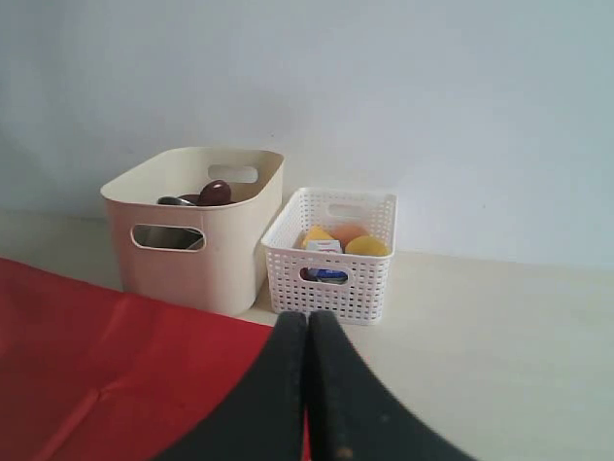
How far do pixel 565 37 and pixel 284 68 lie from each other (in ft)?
1.109

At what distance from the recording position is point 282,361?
3.58 inches

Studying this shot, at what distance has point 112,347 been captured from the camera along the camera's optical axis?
48.3 cm

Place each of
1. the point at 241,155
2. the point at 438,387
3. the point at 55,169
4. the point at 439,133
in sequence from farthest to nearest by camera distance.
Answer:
the point at 55,169 > the point at 241,155 > the point at 439,133 > the point at 438,387

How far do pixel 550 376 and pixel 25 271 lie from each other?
603mm

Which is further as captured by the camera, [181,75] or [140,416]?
[181,75]

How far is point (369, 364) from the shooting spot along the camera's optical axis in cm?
48.1

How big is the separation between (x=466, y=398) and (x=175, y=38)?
1.850 ft

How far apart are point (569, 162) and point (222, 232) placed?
17.46 inches

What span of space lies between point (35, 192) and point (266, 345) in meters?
0.861

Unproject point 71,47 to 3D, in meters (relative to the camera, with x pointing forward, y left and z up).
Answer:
(0.688, 0.341, 0.265)

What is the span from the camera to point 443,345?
509mm

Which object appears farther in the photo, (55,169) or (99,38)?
(55,169)

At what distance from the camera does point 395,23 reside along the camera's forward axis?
0.578 meters

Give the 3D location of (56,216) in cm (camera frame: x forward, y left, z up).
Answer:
(81.8, 42.5, 2.4)

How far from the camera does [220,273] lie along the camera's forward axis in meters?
0.512

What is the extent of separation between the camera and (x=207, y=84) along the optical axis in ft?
2.190

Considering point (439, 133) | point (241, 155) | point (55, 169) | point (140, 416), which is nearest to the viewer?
point (140, 416)

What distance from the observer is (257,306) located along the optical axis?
568 mm

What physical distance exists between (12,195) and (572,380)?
875 millimetres

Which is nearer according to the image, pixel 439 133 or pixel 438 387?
pixel 438 387

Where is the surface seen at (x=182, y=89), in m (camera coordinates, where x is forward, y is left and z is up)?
(0.681, 0.179, 0.201)

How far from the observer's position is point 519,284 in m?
0.631
